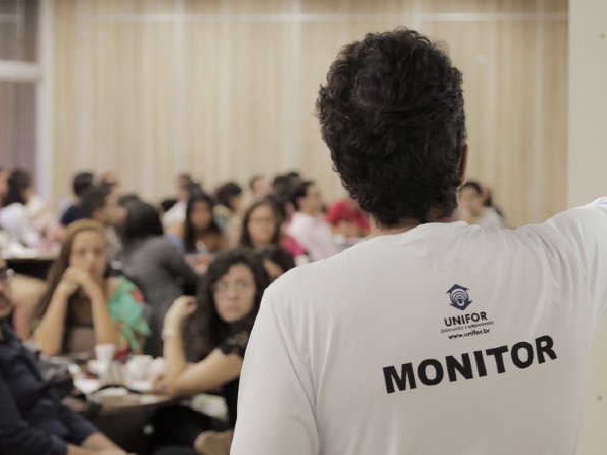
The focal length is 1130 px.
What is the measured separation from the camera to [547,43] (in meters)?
14.5

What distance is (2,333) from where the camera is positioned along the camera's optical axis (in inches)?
166

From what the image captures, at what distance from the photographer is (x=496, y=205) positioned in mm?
14587

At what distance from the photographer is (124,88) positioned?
15082 mm

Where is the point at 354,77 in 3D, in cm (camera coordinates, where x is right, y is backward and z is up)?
(7, -147, 20)

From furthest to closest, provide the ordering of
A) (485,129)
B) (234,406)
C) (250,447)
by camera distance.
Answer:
(485,129) → (234,406) → (250,447)

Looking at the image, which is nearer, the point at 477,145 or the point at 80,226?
the point at 80,226

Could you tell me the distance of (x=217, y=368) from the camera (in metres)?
4.53

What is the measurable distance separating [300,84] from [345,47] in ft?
44.1

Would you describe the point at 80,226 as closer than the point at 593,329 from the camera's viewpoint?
No

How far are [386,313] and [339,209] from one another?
10268mm

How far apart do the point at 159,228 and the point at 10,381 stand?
3.42 meters

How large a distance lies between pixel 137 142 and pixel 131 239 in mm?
7752

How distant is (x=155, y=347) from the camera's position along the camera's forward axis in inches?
249

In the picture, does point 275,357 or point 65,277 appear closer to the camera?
point 275,357

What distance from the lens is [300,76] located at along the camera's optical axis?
14.9 meters

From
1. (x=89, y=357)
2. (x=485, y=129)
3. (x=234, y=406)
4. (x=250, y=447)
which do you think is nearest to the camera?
(x=250, y=447)

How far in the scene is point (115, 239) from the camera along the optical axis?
8640 millimetres

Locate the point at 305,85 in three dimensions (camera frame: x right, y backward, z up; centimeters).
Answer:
(2, -1487, 188)

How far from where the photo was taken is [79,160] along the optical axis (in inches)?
600

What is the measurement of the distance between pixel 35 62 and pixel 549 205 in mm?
7104

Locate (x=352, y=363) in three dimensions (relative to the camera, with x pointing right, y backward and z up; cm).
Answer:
(6, -144, -17)

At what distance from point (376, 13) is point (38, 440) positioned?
450 inches
